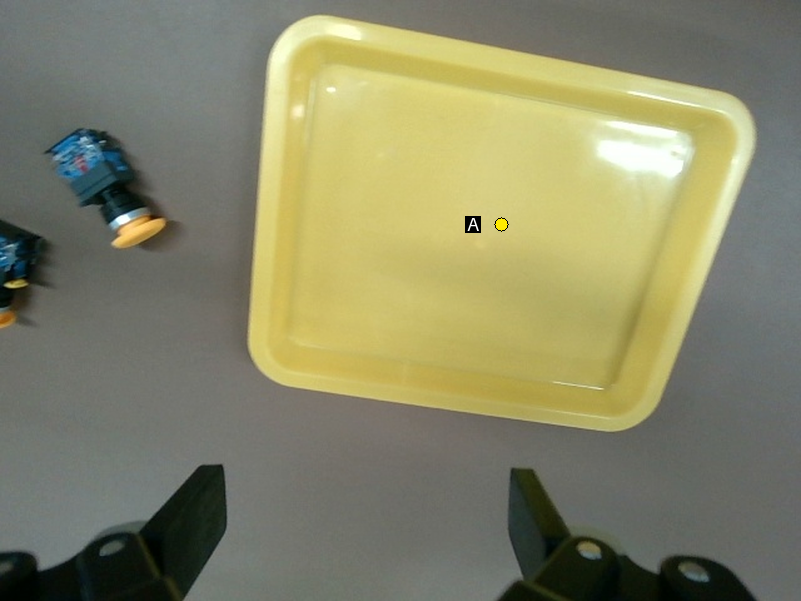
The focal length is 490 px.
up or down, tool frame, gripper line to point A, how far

Up 95 millimeters

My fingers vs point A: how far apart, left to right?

Right 88 millimeters

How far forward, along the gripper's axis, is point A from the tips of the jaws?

Approx. 222 millimeters

